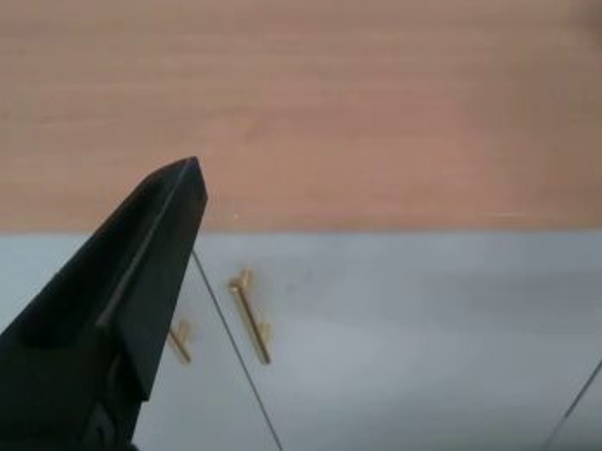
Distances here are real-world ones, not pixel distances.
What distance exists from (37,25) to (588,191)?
56.7 cm

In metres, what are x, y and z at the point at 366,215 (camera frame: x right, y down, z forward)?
(0.050, -0.007, 0.410)

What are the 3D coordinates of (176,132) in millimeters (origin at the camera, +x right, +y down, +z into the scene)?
(-102, -78, 484)

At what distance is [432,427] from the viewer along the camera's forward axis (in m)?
0.886

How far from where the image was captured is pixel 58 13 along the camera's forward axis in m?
0.626

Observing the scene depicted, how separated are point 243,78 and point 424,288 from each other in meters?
0.255

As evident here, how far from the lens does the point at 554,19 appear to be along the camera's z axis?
552mm

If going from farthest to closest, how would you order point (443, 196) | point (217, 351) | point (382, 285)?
point (217, 351) → point (382, 285) → point (443, 196)

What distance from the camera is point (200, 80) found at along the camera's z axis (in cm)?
52.7

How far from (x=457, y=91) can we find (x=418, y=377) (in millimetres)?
376

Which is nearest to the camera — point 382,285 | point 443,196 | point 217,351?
point 443,196

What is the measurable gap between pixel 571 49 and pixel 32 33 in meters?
0.549

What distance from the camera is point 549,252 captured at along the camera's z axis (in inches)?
17.77

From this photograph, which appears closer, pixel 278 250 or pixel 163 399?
pixel 278 250

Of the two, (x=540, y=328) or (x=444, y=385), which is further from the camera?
(x=444, y=385)

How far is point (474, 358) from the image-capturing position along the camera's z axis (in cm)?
64.5

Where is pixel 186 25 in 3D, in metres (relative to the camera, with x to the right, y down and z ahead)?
(-0.116, -0.207, 0.589)

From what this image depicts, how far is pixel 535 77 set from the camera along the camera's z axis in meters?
0.493

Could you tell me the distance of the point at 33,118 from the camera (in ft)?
1.688

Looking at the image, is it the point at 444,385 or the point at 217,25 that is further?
the point at 444,385

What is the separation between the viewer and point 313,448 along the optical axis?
1.020 m

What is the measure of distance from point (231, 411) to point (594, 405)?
52.4cm

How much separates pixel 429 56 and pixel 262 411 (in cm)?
56.9
